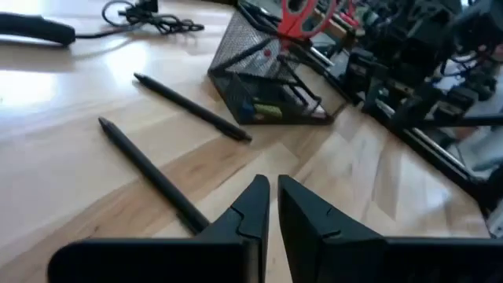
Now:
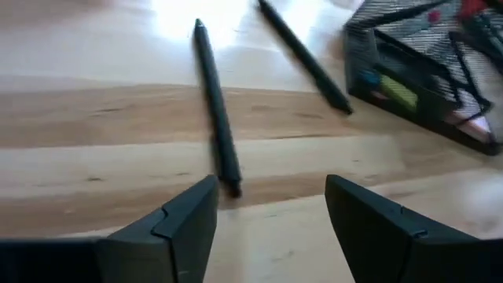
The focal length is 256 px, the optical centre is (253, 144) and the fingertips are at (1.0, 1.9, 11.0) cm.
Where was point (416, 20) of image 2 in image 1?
[258, 57]
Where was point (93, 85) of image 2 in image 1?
[55, 225]
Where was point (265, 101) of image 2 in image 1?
[195, 161]
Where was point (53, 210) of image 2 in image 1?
out of view
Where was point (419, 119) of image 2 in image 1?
[287, 120]
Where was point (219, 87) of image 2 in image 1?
[157, 169]
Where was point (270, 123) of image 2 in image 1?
[208, 176]
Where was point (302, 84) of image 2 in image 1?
[209, 133]
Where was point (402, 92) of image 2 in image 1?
[270, 107]
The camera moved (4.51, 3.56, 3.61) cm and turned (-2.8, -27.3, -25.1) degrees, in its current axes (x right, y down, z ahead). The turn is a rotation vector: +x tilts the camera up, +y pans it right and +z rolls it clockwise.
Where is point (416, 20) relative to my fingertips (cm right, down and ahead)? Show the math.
Match in image 1: (258, 57)
Lens distortion: small
With the camera's turn undone = (258, 57) rotated by (2.8, 27.3, 25.1) degrees = (439, 69)
Disparity in y = 69 - 20 = 49 px
Pixels from centre = 69 - 144 = -75 px
Depth = (focal length × move down - pixels from centre × move ahead) / disparity = (256 × 3.56 - (-75) × 3.61) / 49 = (911.36 - (-270.75)) / 49 = 1182.11 / 49 = 24.1 cm
Right of the camera ≈ 15.6 cm
Down from the camera ≈ -11.8 cm
From the fingertips = (right, down, depth) - fingertips = (15.6, -11.8, 24.1) - (1.0, 1.9, 11.0) = (14.6, -13.7, 13.1) cm
Between the fingers? no
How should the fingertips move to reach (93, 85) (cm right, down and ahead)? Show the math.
Match in image 1: (55, 225)
Lens distortion: small
With the camera's turn undone = (55, 225) rotated by (2.8, 27.3, 25.1) degrees = (195, 148)
Disparity in x = 195 - 93 = 102 px
Pixels from centre = 195 - 253 = -58 px
Depth = (focal length × move right - pixels from centre × move ahead) / disparity = (256 × 4.51 - (-58) × 3.61) / 102 = (1154.56 - (-209.38)) / 102 = 1363.94 / 102 = 13.4 cm
Right of the camera ≈ -8.6 cm
Down from the camera ≈ -3.1 cm
From the fingertips = (right, down, depth) - fingertips = (-8.6, -3.1, 13.4) - (1.0, 1.9, 11.0) = (-9.6, -5.0, 2.4) cm
Between the fingers? no
